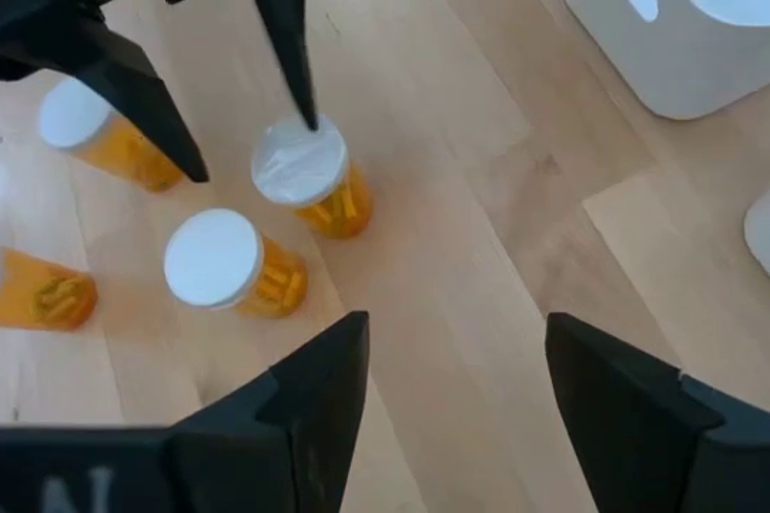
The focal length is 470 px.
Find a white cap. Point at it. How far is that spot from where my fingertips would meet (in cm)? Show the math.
Where the fingertips would meet: at (461, 336), depth ≈ 10.9 cm
White cap: at (214, 250), depth ≈ 21.1 cm
Ahead = object depth - fingertip depth = 21.1 - 10.9 = 10.2 cm
Right of the fingertips ≈ -10.3 cm
Down from the fingertips ≈ -2.2 cm
Distance = √(ahead² + right² + down²) = √(10.2² + (-10.3)² + (-2.2)²) = 14.7 cm
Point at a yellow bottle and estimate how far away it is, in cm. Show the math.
Location: (307, 177)
Opposite edges: (274, 201), (349, 161)
Size in pixels = √((349 - 274)² + (201 - 161)²) = 85 px
Physical size ≈ 3.8 cm
Distance from the camera = focal length × physical size / size in pixels = 470 × 3.8 / 85 = 21.0 cm
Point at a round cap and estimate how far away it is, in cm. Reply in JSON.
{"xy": [76, 111], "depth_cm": 25.1}
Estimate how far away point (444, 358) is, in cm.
24.3
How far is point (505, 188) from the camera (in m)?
0.27
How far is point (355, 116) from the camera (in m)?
0.30
